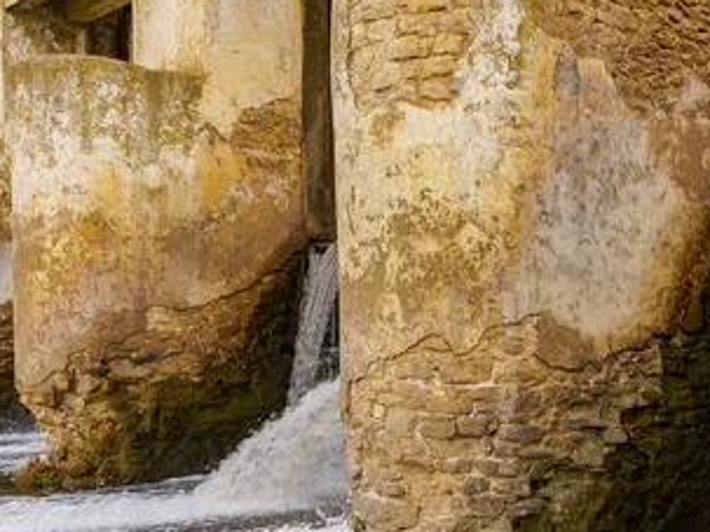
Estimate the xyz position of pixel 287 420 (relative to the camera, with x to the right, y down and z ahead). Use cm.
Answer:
(-55, 126, 938)

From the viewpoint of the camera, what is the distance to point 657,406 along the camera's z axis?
245 inches

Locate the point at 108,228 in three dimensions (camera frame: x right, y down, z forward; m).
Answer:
(-2.00, -0.30, 9.48)

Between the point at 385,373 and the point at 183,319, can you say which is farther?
the point at 183,319

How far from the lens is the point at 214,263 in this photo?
9929mm

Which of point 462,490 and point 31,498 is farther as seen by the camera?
point 31,498

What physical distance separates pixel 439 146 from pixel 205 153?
463 cm

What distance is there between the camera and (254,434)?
10.1m

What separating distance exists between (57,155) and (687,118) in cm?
513

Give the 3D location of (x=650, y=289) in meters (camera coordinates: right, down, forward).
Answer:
(1.62, 0.13, 6.28)

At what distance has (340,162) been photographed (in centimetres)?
623

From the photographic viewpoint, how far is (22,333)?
9616 mm

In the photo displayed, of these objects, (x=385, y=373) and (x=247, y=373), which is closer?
(x=385, y=373)

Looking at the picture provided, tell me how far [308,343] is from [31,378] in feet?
7.59

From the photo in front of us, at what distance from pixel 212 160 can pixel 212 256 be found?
840mm

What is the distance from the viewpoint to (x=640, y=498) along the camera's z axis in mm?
6142

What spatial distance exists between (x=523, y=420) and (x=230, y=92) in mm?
5557

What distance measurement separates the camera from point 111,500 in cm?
875

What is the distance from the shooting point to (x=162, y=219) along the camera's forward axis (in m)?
9.69

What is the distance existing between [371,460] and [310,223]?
490 centimetres

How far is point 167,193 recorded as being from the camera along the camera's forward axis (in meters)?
9.74
